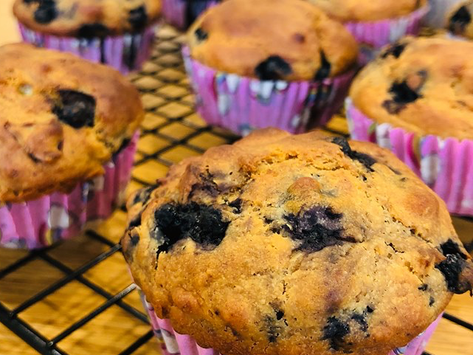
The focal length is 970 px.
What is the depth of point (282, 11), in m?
0.374
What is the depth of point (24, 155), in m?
0.286
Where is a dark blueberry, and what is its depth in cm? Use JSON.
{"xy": [189, 225], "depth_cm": 25.4}
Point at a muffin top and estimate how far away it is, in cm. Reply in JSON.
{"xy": [272, 39], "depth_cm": 36.2}
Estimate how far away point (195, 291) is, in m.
0.243
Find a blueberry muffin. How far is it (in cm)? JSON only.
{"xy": [268, 63], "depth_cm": 35.6}
